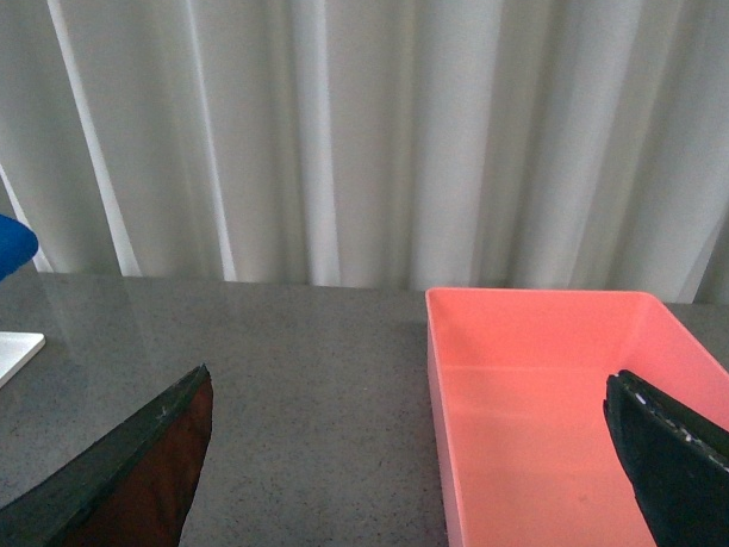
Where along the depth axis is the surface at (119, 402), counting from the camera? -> 508 mm
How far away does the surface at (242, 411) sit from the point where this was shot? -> 496 mm
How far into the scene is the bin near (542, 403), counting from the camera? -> 501 mm
